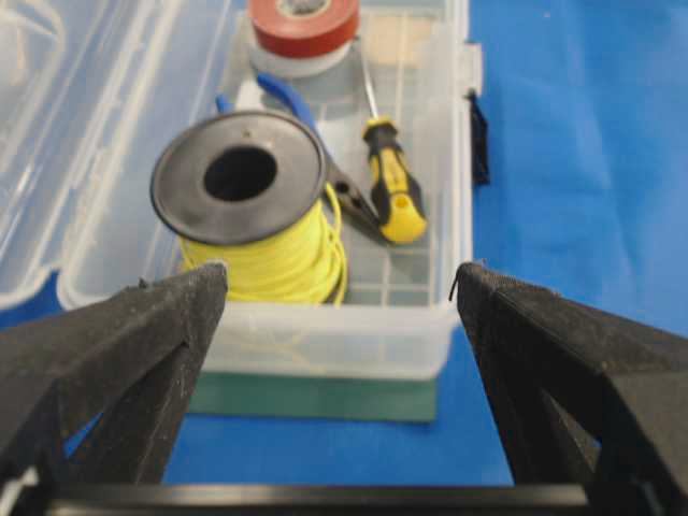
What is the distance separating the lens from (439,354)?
308mm

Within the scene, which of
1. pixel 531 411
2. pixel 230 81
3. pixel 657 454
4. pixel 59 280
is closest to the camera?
pixel 657 454

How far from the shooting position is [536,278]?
370mm

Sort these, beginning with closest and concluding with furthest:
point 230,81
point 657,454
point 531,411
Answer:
1. point 657,454
2. point 531,411
3. point 230,81

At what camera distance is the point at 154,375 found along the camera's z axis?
0.137 meters

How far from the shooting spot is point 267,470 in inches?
12.71

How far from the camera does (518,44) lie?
0.479 metres

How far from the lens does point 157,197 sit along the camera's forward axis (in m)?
0.302

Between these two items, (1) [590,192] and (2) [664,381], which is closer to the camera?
(2) [664,381]

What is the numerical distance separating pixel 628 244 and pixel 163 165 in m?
0.252

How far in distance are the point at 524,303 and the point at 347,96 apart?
35.4 centimetres

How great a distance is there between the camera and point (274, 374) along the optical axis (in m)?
0.348

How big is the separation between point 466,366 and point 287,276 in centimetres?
10.2

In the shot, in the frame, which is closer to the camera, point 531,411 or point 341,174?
point 531,411

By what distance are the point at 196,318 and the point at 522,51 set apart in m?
0.398

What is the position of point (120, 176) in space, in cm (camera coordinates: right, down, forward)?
(-10.7, -3.9, 34.8)

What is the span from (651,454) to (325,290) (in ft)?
0.880

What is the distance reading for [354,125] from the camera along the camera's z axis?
17.50 inches

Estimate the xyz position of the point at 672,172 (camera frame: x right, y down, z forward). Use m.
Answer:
(0.201, -0.048, 0.403)

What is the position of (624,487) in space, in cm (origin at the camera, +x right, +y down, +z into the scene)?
(3.7, 2.9, 8.6)

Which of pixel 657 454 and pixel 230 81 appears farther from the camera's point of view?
pixel 230 81

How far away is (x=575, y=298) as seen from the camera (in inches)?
14.21

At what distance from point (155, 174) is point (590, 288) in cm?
23.1
